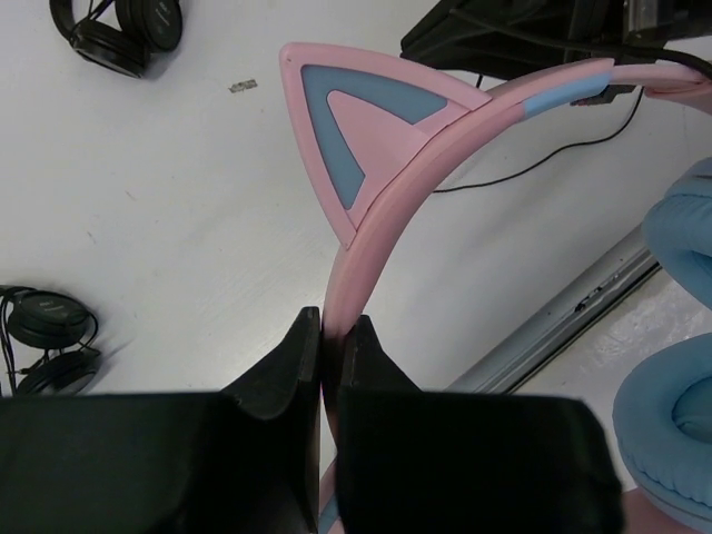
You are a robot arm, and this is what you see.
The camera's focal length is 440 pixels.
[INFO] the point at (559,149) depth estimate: 0.437 meters
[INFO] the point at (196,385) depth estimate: 0.465 meters
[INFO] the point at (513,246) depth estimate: 0.439 meters
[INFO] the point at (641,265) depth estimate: 0.424 meters
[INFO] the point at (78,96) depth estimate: 0.497 meters
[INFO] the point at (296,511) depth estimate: 0.077 meters
